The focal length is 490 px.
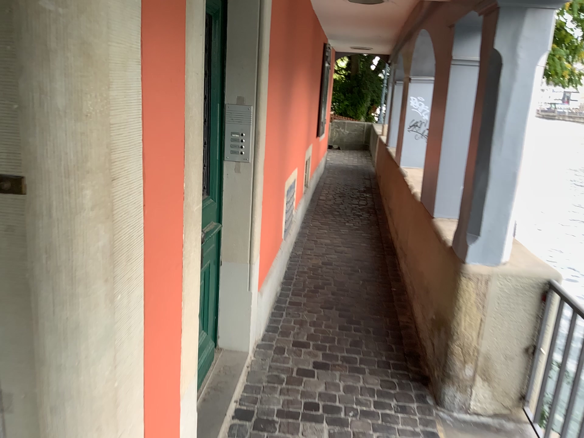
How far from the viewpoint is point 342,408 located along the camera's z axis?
2.31m

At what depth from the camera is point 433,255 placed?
9.02ft

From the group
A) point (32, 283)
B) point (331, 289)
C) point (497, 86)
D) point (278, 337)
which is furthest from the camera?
point (331, 289)

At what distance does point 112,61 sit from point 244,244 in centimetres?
182

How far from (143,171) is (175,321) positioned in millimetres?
483

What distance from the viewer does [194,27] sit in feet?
4.19

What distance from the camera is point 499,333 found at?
2297mm

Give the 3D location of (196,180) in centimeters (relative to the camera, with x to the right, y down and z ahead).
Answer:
(-26, -11, 141)

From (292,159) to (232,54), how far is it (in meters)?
1.71

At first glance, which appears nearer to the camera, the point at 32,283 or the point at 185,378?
the point at 32,283

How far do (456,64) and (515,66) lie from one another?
0.88m

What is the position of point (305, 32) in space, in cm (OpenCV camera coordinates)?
(15, -150, 388)

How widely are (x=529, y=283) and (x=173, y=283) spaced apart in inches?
66.9

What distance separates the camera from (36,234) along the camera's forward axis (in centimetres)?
81

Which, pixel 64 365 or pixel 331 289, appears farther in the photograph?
pixel 331 289

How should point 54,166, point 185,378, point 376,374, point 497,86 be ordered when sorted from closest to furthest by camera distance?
point 54,166 < point 185,378 < point 497,86 < point 376,374

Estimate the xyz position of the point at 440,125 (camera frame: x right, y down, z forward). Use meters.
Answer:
(0.93, -0.57, 2.94)

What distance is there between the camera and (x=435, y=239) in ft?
8.89

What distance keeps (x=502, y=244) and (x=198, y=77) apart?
1620mm

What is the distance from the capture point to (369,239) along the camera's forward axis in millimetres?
4984

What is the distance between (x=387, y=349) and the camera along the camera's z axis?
289 cm

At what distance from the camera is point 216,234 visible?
2457 mm
